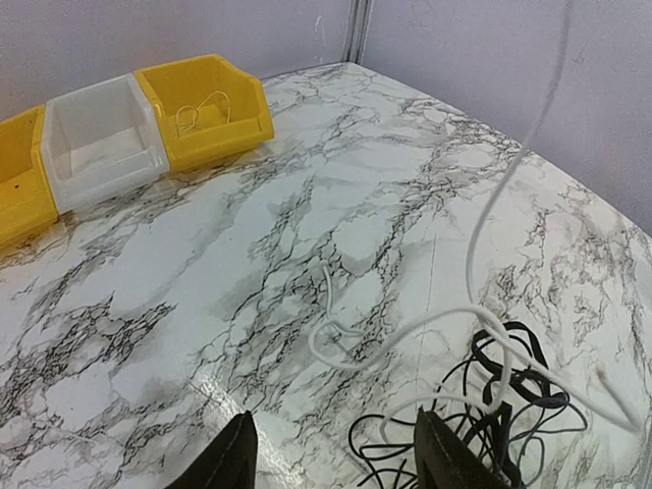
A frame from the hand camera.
**How do the spot at pixel (276, 12) and the spot at pixel (605, 425) compare, which is closer to the camera? Use a full sentence.**
When the spot at pixel (276, 12) and the spot at pixel (605, 425) are compared by distance to the camera, the closer is the spot at pixel (605, 425).

**Let me know the depth of the spot at pixel (392, 457). Give it in millimeters. Use a full sentence.**
The photo places the spot at pixel (392, 457) at a depth of 184 mm.

**For my depth test, please say which of the spot at pixel (530, 48) and the spot at pixel (225, 272) is the farther object. Use a full sentence.**
Of the spot at pixel (530, 48) and the spot at pixel (225, 272), the one with the larger depth is the spot at pixel (530, 48).

**Give the depth of the spot at pixel (468, 282) relative to the camera. Give it in millimeters. Use a full sentence.**
In this image, the depth of the spot at pixel (468, 282) is roughly 284 mm.

